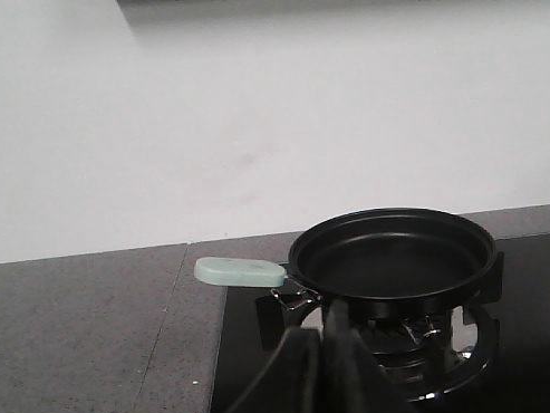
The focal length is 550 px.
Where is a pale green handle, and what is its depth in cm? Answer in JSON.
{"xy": [213, 270], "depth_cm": 28.3}
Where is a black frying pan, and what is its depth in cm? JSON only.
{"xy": [397, 262], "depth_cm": 47.7}
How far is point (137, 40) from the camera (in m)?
0.61
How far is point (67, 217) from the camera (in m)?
0.69
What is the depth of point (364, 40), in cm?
63.2
